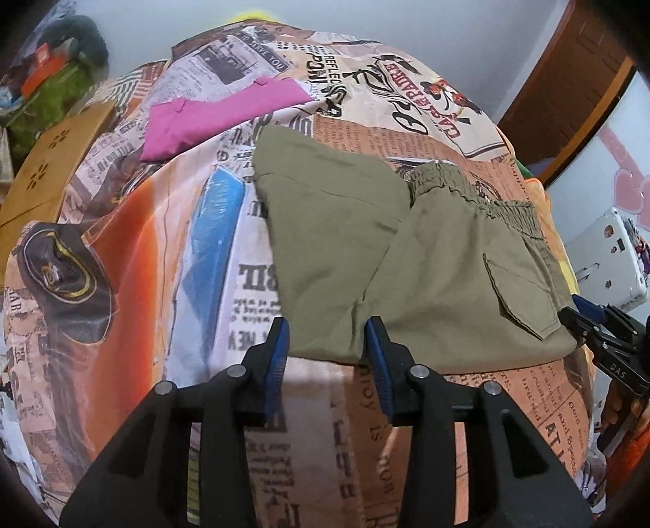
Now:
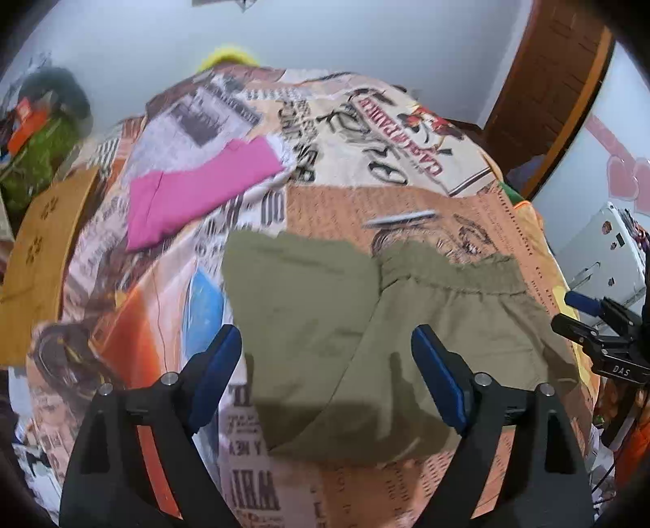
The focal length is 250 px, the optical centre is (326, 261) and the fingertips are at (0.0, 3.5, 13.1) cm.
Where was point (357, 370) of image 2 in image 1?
[393, 261]
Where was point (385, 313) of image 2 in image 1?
[421, 214]
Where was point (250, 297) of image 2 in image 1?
[281, 179]
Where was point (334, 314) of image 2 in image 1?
[368, 208]
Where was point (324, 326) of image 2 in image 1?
[357, 217]
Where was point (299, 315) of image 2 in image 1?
[330, 204]
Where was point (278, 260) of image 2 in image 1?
[312, 156]
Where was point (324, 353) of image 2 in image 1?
[357, 244]
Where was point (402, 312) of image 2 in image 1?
[438, 217]
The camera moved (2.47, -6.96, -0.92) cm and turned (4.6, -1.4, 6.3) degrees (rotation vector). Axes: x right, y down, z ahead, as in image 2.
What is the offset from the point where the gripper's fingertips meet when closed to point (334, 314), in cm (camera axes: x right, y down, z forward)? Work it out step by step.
Match in image 1: (368, 208)
Lens distortion: small
With the camera's turn undone = (368, 208) rotated by (-4.6, 1.4, -6.3) degrees = (369, 224)
Shift in y = 224 - 314 = -90 px
Pixels from centre = 224 - 261 = -37 px
Depth = (focal length · move down - pixels from centre · move ahead) / shift = (250 · (-6.96) - (-37) · (-0.92)) / (-90) = (-1740 - 34.04) / (-90) = -1774.04 / (-90) = 19.7 cm
Right of the camera = (x - centre x) · depth / focal length = (334 - 326) · 19.7 / 250 = 0.6 cm
Down from the camera = (y - centre y) · depth / focal length = (314 - 261) · 19.7 / 250 = 4.2 cm
Offset = (right, down, depth) - fingertips = (0.6, 4.2, 19.7) - (0.0, 3.5, 13.1) = (0.6, 0.7, 6.6) cm
Is that point where the fingertips would close? no
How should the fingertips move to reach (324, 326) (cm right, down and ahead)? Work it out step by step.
Match in image 1: (357, 217)
Lens distortion: small
With the camera's turn undone = (357, 217) rotated by (-4.6, 1.4, -6.3) degrees = (359, 234)
Shift in y = 234 - 326 = -92 px
Pixels from centre = 234 - 261 = -27 px
Depth = (focal length · move down - pixels from centre · move ahead) / shift = (250 · (-6.96) - (-27) · (-0.92)) / (-92) = (-1740 - 24.84) / (-92) = -1764.84 / (-92) = 19.2 cm
Right of the camera = (x - centre x) · depth / focal length = (324 - 326) · 19.2 / 250 = -0.2 cm
Down from the camera = (y - centre y) · depth / focal length = (326 - 261) · 19.2 / 250 = 5.0 cm
Offset = (right, down, depth) - fingertips = (-0.2, 5.0, 19.2) - (0.0, 3.5, 13.1) = (-0.2, 1.5, 6.1) cm
Is that point where the fingertips would close? no
